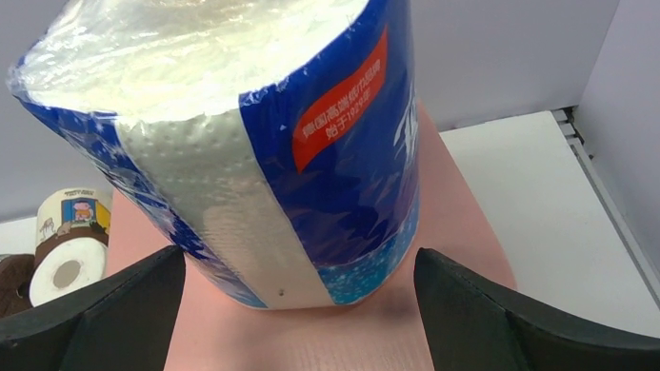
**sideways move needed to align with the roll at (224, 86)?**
1.3 cm left

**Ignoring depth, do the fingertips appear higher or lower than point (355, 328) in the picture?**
higher

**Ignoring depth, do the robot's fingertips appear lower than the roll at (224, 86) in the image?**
yes

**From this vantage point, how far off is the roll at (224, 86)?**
8.0 cm

